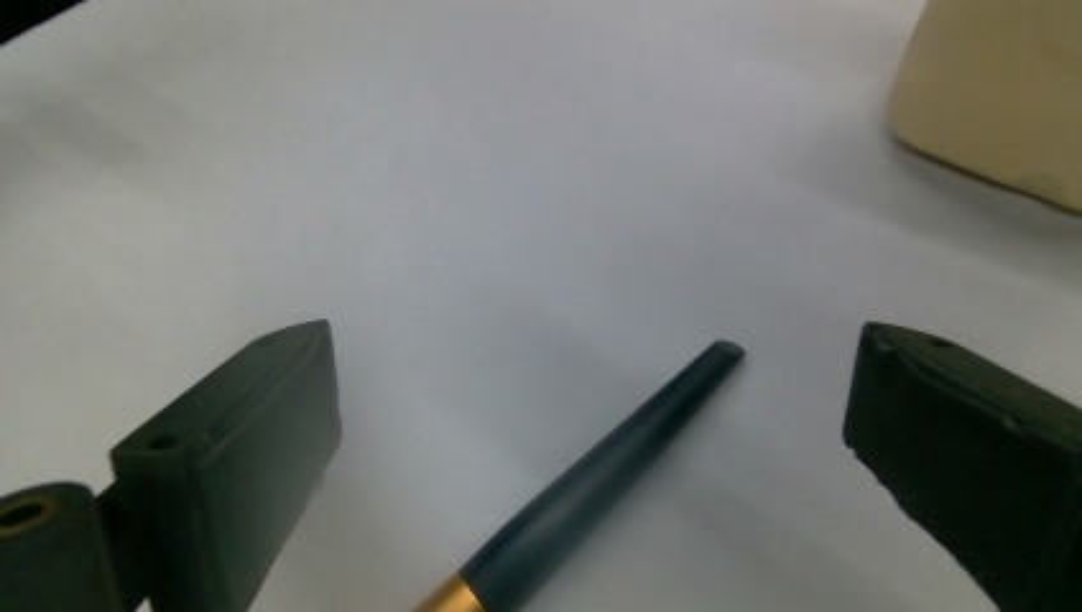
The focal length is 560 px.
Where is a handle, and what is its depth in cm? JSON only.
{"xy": [613, 465], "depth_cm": 14.3}
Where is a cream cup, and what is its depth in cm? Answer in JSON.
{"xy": [1009, 87], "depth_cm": 15.2}
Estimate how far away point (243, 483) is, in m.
0.066
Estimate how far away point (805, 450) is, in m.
0.147
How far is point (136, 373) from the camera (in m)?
0.197
